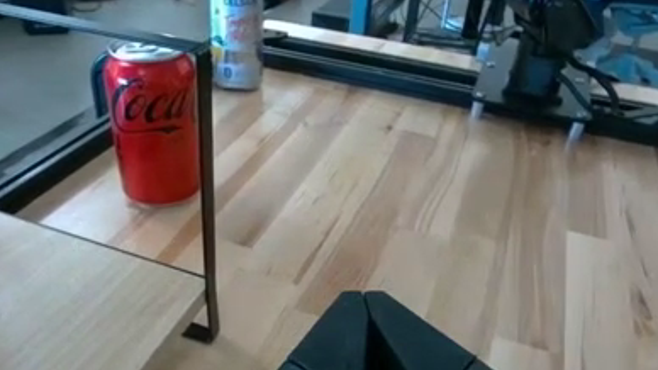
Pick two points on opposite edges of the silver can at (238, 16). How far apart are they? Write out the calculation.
Actual span ≈ 5.3 cm
Endpoints: (211, 16), (262, 16)
Span in pixels = 262 − 211 = 51 px
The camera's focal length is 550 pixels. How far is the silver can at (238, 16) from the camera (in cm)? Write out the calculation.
Distance = focal length × actual span ÷ span in pixels = 550 × 5.3 ÷ 51 = 57.2 cm
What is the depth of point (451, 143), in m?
0.565
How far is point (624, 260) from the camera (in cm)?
42.5
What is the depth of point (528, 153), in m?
0.557
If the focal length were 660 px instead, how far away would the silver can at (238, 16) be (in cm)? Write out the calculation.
Distance = focal length × actual span ÷ span in pixels = 660 × 5.3 ÷ 51 = 68.6 cm
